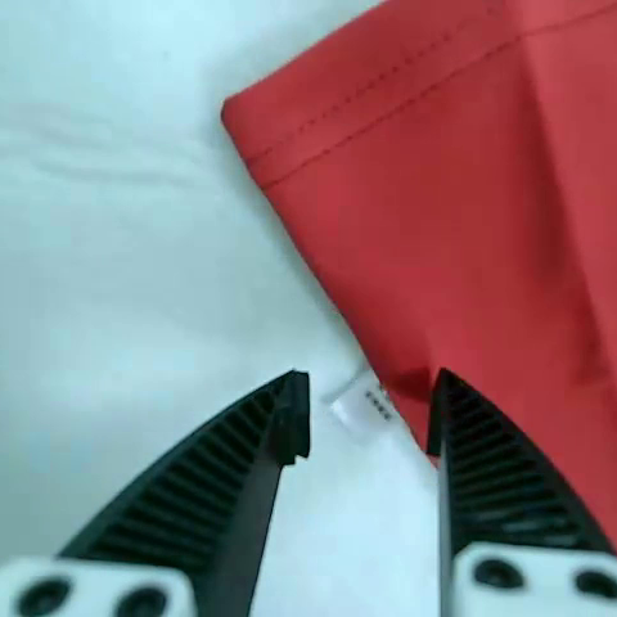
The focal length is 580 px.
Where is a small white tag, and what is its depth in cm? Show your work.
Pixel: (365, 410)
Endpoints: (348, 385), (380, 432)
Size in pixels = √((380 − 348)² + (432 − 385)²) = 57 px
True size ≈ 1.4 cm
Depth = focal length × true size ÷ size in pixels = 580 × 1.4 ÷ 57 = 14.2 cm
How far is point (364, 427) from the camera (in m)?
0.142
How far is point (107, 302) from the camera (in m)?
0.138
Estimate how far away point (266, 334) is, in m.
0.137
